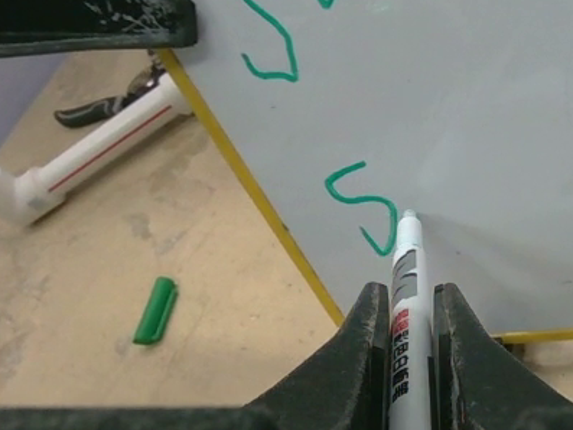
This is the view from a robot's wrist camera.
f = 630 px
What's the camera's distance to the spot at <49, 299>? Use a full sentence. In this image, the depth of the spot at <49, 299> is roughly 19.1 inches.
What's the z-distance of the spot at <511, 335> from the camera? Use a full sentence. The depth of the spot at <511, 335> is 9.1 inches.
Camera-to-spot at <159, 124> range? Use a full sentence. Looking through the camera, the spot at <159, 124> is about 19.9 inches away.
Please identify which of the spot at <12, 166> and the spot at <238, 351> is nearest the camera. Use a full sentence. Comparing how far the spot at <12, 166> and the spot at <238, 351> are from the camera, the nearer is the spot at <238, 351>.
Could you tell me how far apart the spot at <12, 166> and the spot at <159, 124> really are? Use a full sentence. The direct distance between the spot at <12, 166> and the spot at <159, 124> works out to 8.4 inches.
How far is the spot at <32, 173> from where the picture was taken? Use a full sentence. Relative to the camera, the spot at <32, 173> sits at a depth of 21.0 inches.
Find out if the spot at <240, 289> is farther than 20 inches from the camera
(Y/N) N
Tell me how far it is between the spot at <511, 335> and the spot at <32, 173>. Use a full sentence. The spot at <511, 335> and the spot at <32, 173> sit about 16.5 inches from each other.
